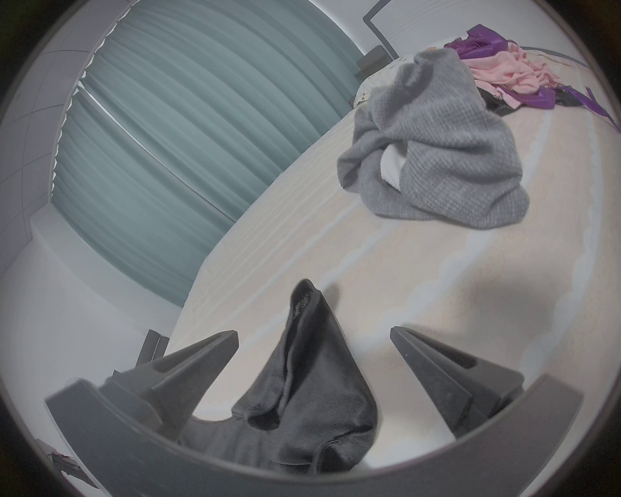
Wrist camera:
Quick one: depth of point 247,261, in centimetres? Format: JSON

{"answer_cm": 38.2}

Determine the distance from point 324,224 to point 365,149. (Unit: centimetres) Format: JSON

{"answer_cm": 11.5}

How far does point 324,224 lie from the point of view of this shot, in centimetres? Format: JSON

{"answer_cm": 23.9}

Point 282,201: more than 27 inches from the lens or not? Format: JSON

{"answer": false}

